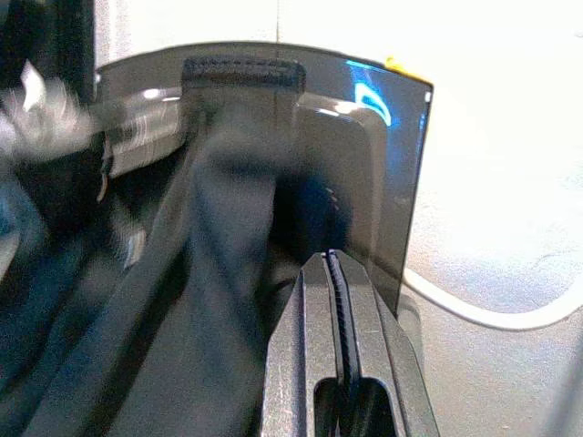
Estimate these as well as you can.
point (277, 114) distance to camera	16.1 in.
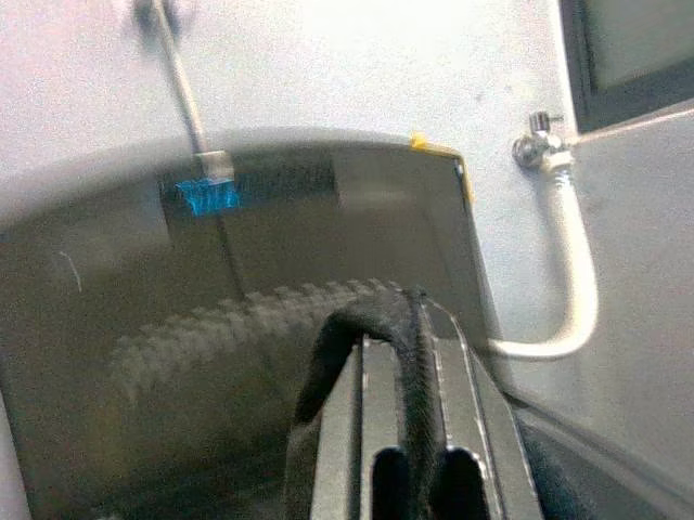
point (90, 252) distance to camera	13.2 in.
